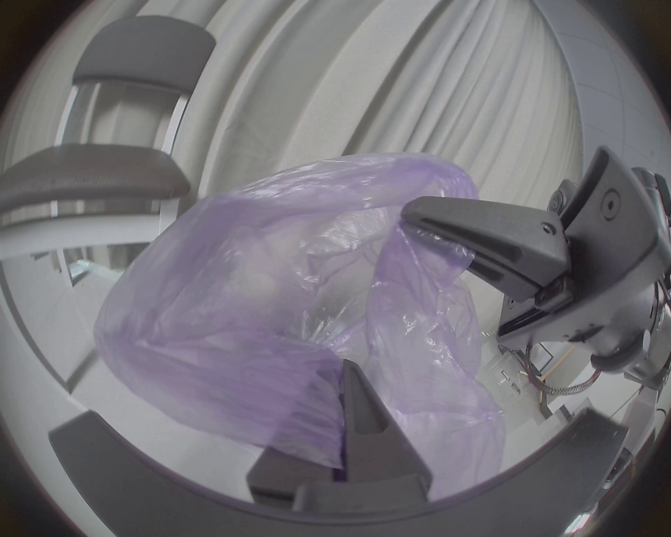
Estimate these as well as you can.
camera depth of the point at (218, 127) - 24.3 centimetres
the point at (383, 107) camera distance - 33.9 centimetres
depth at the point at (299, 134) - 34.5 centimetres
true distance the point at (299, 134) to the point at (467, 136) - 55.5 centimetres
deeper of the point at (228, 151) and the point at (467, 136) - The point at (467, 136)
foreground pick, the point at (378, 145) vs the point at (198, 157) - The point at (198, 157)
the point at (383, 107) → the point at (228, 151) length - 37.1 centimetres
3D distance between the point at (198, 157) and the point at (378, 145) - 39.4 centimetres
